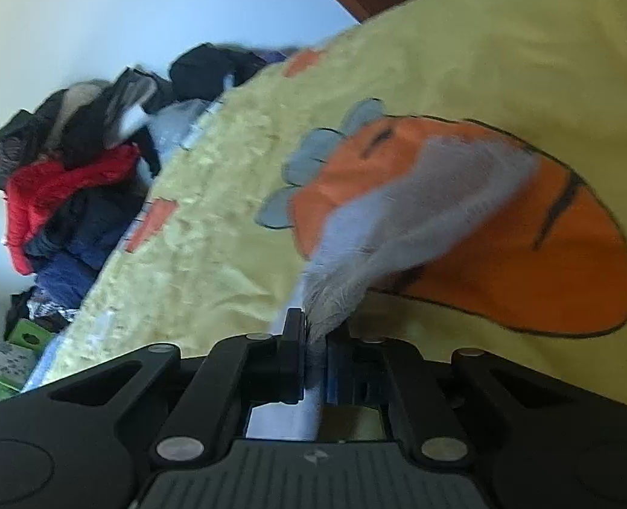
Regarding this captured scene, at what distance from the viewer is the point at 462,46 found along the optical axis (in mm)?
172

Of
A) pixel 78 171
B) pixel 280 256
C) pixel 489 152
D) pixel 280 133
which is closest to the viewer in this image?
pixel 489 152

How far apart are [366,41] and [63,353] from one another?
21.28 inches

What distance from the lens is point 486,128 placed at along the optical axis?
0.450 ft

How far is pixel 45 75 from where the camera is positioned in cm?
169.9

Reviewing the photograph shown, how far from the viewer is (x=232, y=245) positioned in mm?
254

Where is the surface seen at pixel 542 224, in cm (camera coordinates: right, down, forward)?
(5.9, -0.7, 10.5)

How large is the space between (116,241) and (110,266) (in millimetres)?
920

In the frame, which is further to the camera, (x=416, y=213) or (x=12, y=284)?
(x=12, y=284)

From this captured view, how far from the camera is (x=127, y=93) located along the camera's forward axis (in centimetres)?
160.2

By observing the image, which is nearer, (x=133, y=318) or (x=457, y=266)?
(x=457, y=266)

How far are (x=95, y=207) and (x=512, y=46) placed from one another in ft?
4.89

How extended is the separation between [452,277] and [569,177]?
0.04 metres

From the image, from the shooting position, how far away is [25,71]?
5.483ft

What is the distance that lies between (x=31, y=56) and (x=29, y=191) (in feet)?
2.77

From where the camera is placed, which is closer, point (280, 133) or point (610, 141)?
point (610, 141)

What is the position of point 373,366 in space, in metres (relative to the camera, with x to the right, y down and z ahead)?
(0.013, 0.024, 0.093)

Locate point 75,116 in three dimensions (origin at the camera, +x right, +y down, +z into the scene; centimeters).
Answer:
(-93.9, -52.5, 152.9)

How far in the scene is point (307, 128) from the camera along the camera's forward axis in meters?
0.26

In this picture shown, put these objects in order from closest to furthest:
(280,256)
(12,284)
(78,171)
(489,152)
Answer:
(489,152) < (280,256) < (78,171) < (12,284)

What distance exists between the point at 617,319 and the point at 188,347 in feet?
0.66

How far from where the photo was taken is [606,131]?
9.8 cm

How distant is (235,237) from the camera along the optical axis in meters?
0.26
